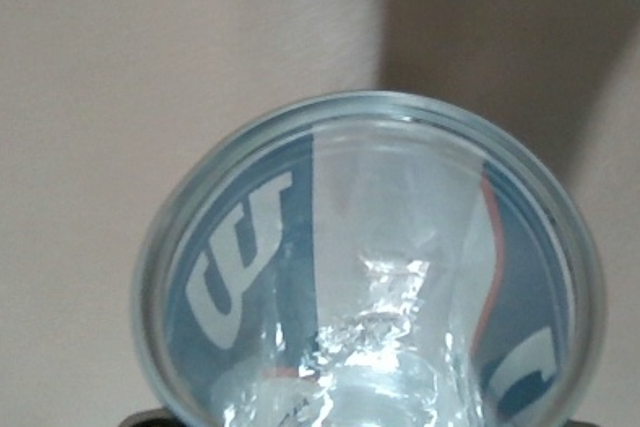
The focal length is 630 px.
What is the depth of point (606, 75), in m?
0.187
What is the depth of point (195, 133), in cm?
23.1
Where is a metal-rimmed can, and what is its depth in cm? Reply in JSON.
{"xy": [369, 301], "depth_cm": 16.6}
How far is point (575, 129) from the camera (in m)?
0.202
